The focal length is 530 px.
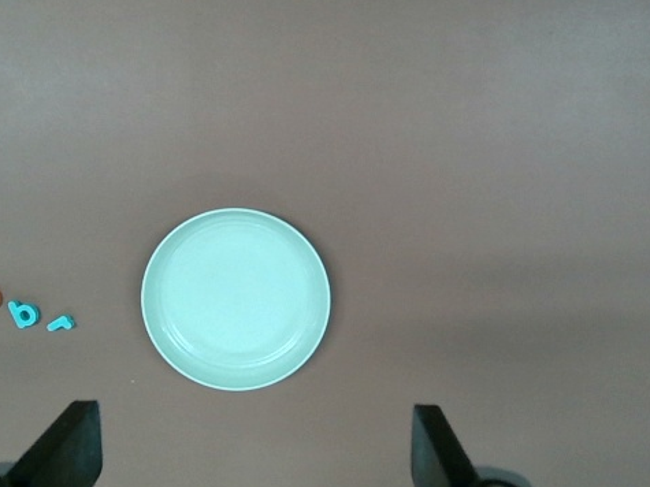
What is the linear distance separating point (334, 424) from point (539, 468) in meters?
0.245

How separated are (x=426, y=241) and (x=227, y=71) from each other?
0.906 feet

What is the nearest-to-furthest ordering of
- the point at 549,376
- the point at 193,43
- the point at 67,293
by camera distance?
the point at 193,43 → the point at 67,293 → the point at 549,376

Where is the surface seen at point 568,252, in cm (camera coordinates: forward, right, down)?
(59.1, 26.5, 0.9)

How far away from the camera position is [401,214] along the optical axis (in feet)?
1.878

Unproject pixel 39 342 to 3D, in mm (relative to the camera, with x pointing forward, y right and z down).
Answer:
(574, -318, 111)

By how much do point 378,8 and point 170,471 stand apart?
0.559 m

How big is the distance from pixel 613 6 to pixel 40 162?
61.9 cm

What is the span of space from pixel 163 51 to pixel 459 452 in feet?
1.679

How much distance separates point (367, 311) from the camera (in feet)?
1.930

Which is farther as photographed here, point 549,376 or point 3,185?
point 549,376

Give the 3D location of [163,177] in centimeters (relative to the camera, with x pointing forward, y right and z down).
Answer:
(55.0, -17.1, -7.0)

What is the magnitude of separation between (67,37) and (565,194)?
21.63 inches

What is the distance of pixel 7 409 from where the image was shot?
1.919 ft

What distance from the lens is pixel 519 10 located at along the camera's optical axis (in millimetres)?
543

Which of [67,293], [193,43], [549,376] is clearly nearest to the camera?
[193,43]

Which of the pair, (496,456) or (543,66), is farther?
(496,456)

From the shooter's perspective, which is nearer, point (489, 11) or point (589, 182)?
point (489, 11)

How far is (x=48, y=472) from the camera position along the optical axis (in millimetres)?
116

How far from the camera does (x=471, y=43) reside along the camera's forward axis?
54.6 cm

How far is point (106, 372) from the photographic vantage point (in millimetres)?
585

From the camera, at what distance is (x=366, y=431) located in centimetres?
61.3

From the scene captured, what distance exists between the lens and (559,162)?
1.881 ft
